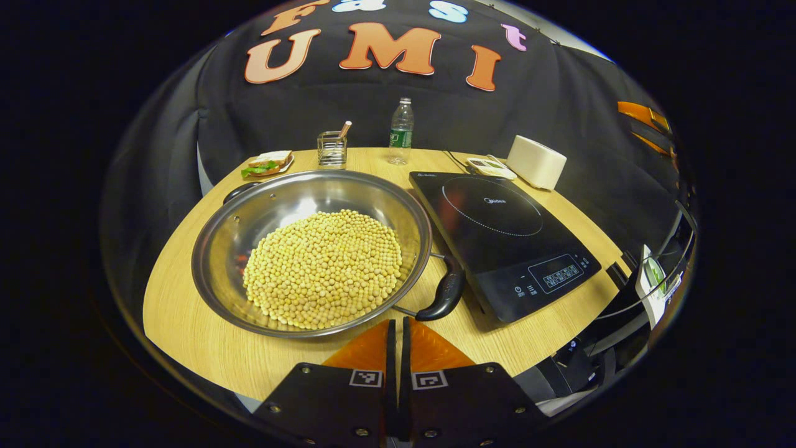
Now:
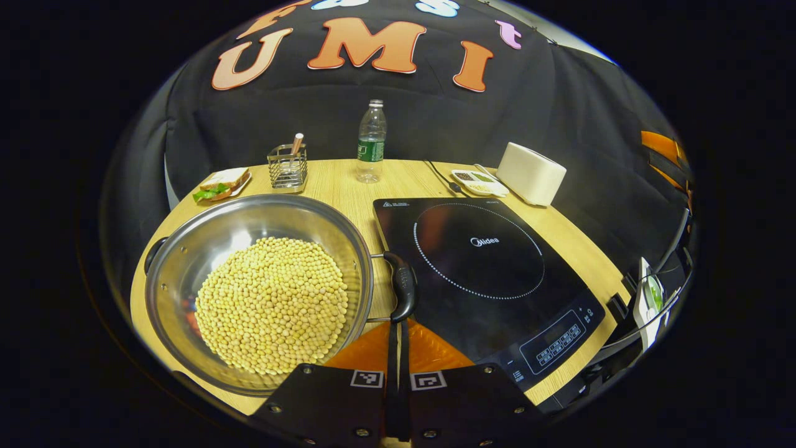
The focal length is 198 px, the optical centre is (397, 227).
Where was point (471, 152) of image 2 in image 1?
[484, 143]
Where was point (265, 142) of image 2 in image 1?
[300, 133]
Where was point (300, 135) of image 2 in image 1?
[349, 123]
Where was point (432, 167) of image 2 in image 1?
[450, 156]
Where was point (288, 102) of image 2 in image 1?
[323, 98]
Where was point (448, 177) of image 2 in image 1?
[464, 163]
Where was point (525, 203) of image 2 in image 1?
[531, 186]
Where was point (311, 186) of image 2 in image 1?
[350, 166]
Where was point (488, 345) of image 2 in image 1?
[503, 260]
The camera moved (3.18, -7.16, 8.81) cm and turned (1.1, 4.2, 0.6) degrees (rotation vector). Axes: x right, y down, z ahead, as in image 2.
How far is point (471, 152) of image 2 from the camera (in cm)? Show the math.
Match in image 1: (484, 143)
Lens distortion: too large to triangulate
Estimated depth ≈ 66.5 cm
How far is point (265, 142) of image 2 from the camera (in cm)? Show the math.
Match in image 1: (300, 133)
Lens distortion: too large to triangulate
Estimated depth ≈ 51.6 cm
